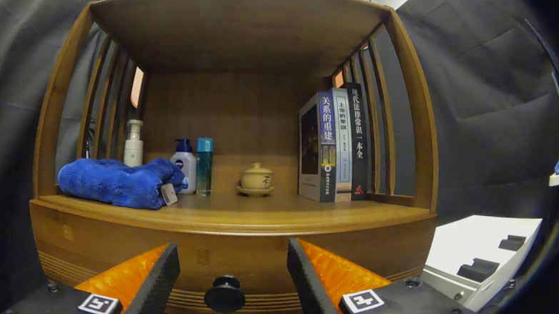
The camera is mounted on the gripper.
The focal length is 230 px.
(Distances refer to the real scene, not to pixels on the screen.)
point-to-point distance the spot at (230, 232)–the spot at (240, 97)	48.7cm
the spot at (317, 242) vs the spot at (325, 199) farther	the spot at (325, 199)
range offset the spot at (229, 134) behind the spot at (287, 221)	34.1cm
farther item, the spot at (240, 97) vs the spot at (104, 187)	the spot at (240, 97)
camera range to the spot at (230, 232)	22.8cm
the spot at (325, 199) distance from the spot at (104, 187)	38.0cm
